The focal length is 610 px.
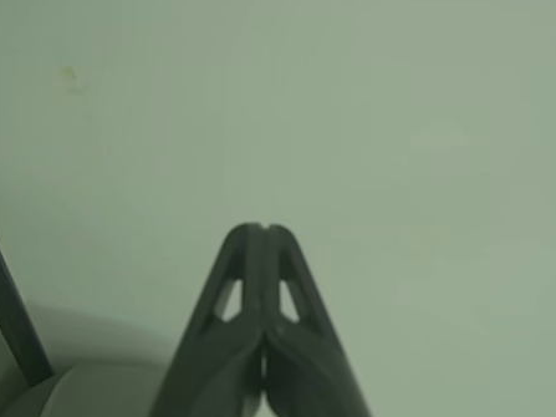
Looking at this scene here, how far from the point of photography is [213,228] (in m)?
0.485

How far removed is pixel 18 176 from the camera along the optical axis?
0.503m

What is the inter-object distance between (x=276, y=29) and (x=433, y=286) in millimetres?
224

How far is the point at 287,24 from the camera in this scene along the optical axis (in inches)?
15.65

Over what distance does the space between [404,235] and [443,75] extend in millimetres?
121

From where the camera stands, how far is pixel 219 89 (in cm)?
42.8

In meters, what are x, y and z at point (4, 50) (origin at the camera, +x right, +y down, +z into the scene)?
(-0.206, -0.119, 0.448)

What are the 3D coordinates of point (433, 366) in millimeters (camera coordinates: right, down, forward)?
(128, 131, 500)

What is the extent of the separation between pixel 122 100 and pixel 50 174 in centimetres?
10.1

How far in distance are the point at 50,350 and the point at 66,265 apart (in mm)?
116

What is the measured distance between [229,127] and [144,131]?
2.64 inches

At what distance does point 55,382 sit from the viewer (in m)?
0.573

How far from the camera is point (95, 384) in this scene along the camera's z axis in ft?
1.839

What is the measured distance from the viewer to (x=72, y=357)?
1.950 ft

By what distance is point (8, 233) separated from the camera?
1.760 feet

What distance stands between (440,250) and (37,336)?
1.313 feet

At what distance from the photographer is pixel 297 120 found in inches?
16.78

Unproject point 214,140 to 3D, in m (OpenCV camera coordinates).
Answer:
(-0.047, -0.050, 0.447)
